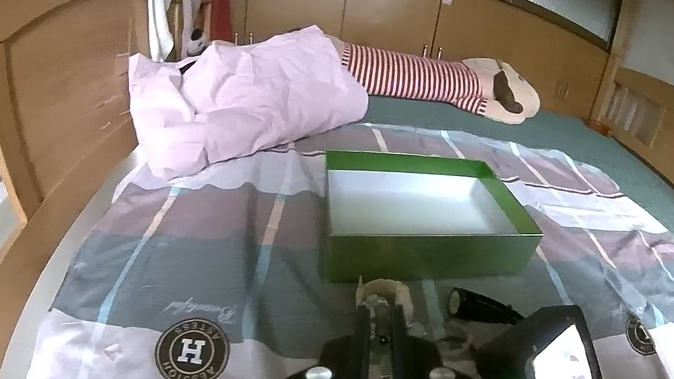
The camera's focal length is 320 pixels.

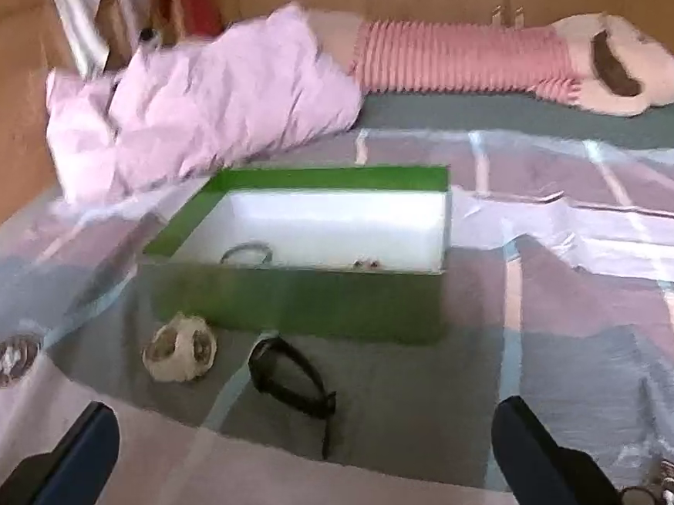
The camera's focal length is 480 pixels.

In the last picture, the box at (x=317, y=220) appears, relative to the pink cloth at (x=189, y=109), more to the right.
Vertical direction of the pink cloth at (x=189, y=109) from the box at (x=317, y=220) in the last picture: up
